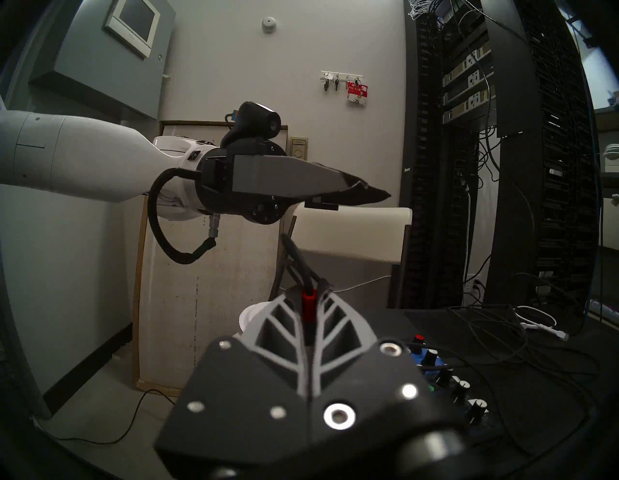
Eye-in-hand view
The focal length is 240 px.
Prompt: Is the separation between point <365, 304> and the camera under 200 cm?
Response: Yes

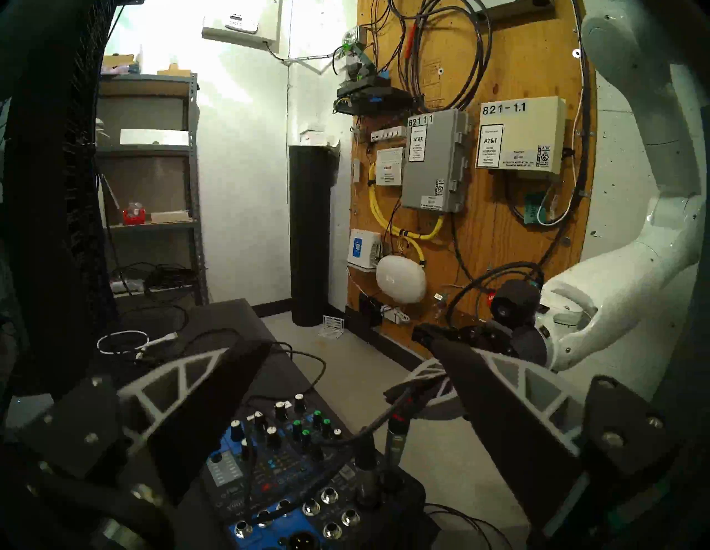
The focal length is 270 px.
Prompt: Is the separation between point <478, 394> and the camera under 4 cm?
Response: No

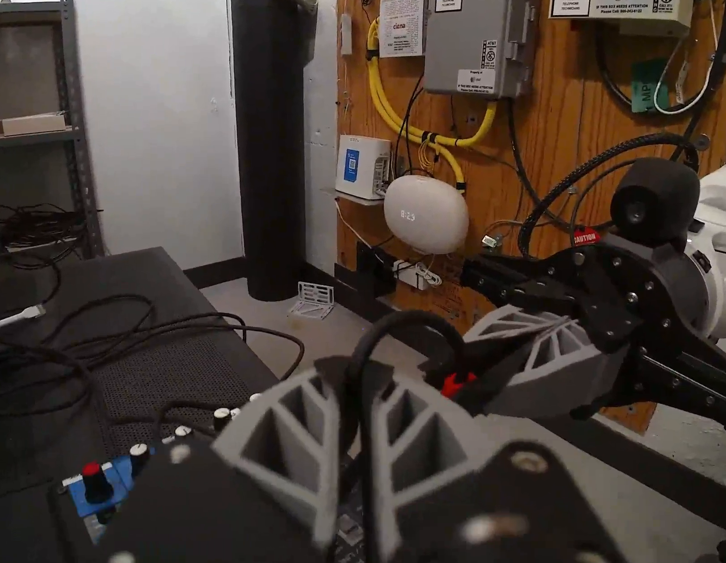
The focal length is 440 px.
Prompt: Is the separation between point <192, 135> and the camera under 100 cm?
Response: No

